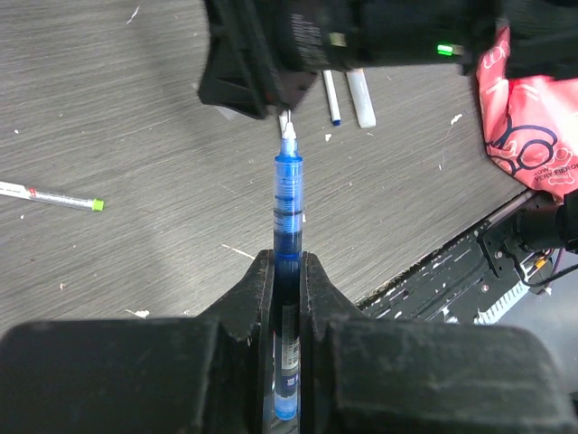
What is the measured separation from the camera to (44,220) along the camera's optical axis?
29.5 centimetres

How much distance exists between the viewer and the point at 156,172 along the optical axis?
33.9 cm

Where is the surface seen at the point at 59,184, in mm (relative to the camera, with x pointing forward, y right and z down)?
(303, -199, -29)

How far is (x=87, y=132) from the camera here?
0.32 m

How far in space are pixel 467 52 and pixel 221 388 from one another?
7.40 inches

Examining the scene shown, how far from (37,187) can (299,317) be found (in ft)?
1.01

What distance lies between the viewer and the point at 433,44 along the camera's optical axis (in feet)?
0.56

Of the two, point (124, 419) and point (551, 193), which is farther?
point (551, 193)

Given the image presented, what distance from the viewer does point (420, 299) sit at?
1.480 ft

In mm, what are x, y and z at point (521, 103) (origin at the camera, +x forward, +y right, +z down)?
(513, 340, -168)

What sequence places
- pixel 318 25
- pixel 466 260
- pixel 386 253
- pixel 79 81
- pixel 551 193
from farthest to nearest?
pixel 551 193 > pixel 466 260 > pixel 386 253 > pixel 79 81 > pixel 318 25

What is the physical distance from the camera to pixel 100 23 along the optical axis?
33.6 cm

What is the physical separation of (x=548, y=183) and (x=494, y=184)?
9.1 centimetres

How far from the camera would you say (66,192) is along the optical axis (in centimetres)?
30.5

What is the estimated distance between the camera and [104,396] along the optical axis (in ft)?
0.10

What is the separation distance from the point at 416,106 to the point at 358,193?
0.17m

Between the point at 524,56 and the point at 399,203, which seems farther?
the point at 399,203

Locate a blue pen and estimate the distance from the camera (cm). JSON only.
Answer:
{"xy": [288, 194], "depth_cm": 11.5}
